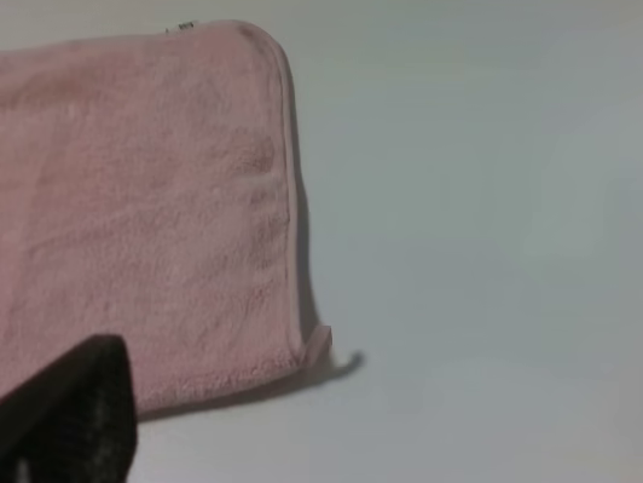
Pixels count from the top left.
- Looking at the image, is the towel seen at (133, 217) situated on the gripper's left or right? Use a full sentence.
- In the photo, the towel is found to the left of the gripper.
- How far must the jaws travel forward to reach the level of the towel? Use a full sentence.
- The gripper's remaining advance to be level with the towel is 31.5 cm.
